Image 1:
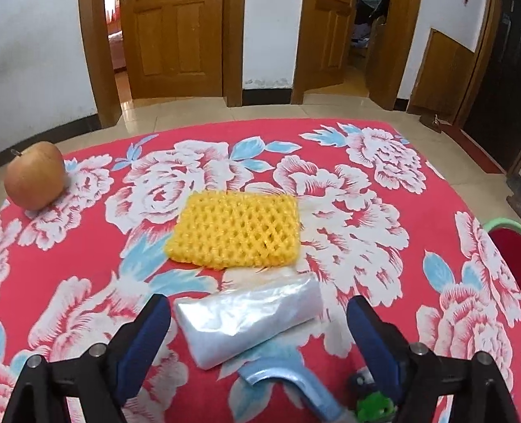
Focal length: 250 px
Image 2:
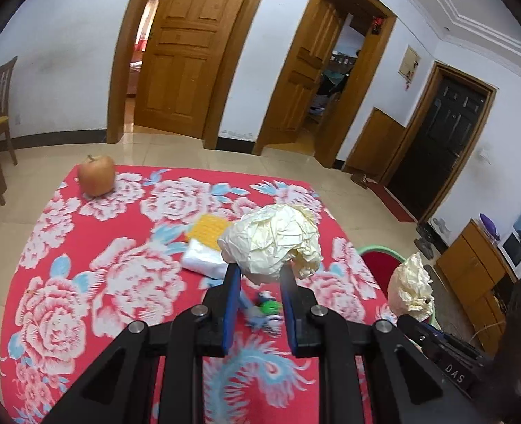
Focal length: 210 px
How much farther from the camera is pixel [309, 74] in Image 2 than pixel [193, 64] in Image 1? 0.41m
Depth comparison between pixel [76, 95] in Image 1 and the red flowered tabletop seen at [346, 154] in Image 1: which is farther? pixel [76, 95] in Image 1
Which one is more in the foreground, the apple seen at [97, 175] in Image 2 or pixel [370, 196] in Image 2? the apple seen at [97, 175] in Image 2
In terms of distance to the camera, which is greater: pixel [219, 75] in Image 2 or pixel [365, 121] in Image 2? pixel [365, 121] in Image 2
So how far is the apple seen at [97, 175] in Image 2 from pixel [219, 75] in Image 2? around 1.62m
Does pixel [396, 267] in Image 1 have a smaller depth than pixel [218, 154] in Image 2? yes
